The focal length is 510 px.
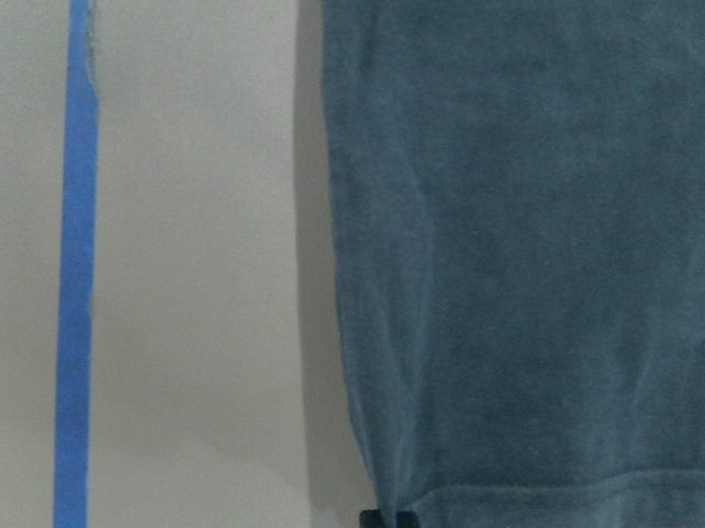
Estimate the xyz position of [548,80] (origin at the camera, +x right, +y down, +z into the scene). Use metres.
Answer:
(0.068, -0.065, 0.178)

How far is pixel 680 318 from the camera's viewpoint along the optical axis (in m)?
0.178

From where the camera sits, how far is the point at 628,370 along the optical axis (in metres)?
0.174

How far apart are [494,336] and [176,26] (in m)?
0.145

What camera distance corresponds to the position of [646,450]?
176 millimetres

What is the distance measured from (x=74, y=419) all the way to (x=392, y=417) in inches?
3.87

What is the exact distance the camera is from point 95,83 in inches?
6.30

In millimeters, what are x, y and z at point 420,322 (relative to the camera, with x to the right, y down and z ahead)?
(22, 18, 169)

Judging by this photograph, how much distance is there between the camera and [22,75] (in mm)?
157

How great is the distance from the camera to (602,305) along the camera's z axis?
0.176 m

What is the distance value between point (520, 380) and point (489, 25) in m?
0.121

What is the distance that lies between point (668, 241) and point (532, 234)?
0.048 meters

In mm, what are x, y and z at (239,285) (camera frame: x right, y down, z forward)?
(-36, 6, 165)

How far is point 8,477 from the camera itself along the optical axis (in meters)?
0.156

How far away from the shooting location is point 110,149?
0.526 ft

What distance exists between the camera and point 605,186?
180mm

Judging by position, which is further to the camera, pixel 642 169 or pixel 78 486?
pixel 642 169

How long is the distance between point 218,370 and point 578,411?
0.391 ft

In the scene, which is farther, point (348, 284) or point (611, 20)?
point (611, 20)

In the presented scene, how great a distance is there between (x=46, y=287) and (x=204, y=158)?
0.205 ft
